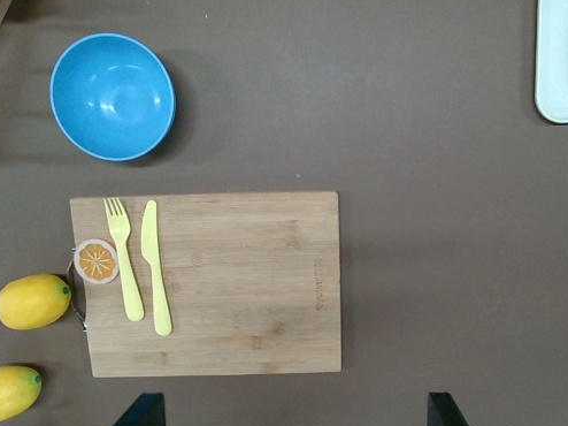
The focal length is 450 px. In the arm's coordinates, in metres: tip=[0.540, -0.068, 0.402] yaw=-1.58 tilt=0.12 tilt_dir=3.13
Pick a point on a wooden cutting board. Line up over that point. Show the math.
Wooden cutting board: pixel (251, 258)
Going straight down, the gripper lands at: (317, 217)
Error right in the image ≈ -0.084 m
Error up in the image ≈ -0.050 m
Image right, in the arm's axes = (cos(yaw), sin(yaw)) = (cos(-1.58), sin(-1.58)) = (-0.009, -1.000)
Image up, in the arm's axes = (-sin(yaw), cos(yaw)) = (1.000, -0.009)
Move = error right * image right + error up * image up = -0.084 * (-0.009, -1.000) + (-0.050) * (1.000, -0.009) = (-0.049, 0.084) m
Target = tip + move = (0.540, -0.068) + (-0.049, 0.084) = (0.491, 0.016) m
Distance to move = sqrt((-0.049)^2 + 0.084^2) = 0.097 m
Lined up already (within 0.02 m)? 0.097 >= 0.02, so no
